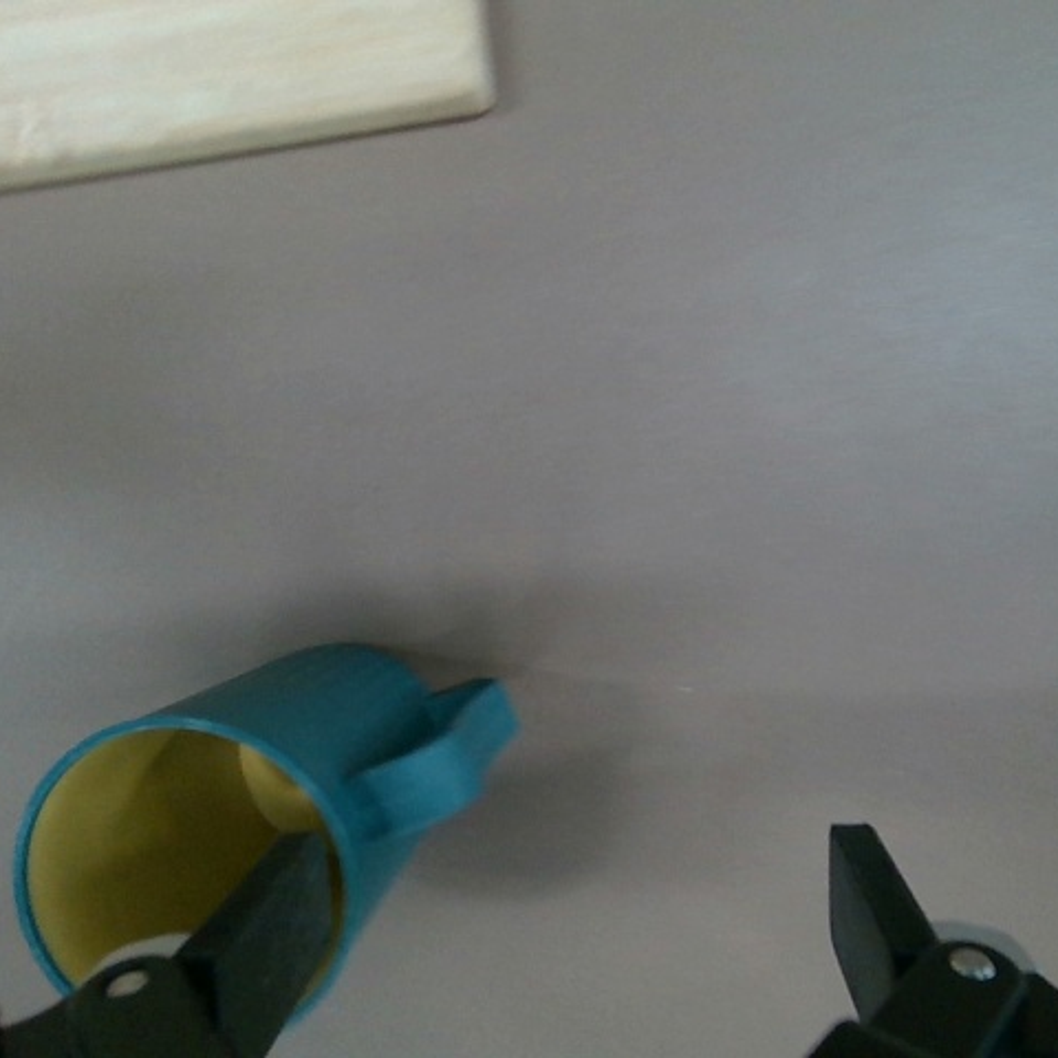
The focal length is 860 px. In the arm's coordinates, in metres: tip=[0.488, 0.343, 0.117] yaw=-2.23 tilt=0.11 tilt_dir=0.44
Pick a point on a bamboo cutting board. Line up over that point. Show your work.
Bamboo cutting board: pixel (54, 89)
Where the gripper would land: (635, 691)
Offset right in the picture ≈ -0.173 m
Offset up in the picture ≈ 0.190 m
Picture right, in the arm's axes = (cos(yaw), sin(yaw)) = (cos(-2.23), sin(-2.23)) = (-0.612, -0.790)
Picture up, in the arm's axes = (-sin(yaw), cos(yaw)) = (0.790, -0.612)
Move = offset right * picture right + offset up * picture up = -0.173 * (-0.612, -0.790) + 0.190 * (0.790, -0.612) = (0.256, 0.020) m
Target = tip + move = (0.488, 0.343) + (0.256, 0.020) = (0.744, 0.363) m
Length of the move = sqrt(0.256^2 + 0.020^2) = 0.257 m
Lined up before moving (within 0.02 m)? 0.257 >= 0.02, so no
